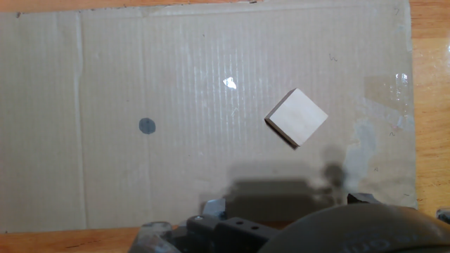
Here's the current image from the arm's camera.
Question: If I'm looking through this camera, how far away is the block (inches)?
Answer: 14.5

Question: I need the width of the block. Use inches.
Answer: 2.1

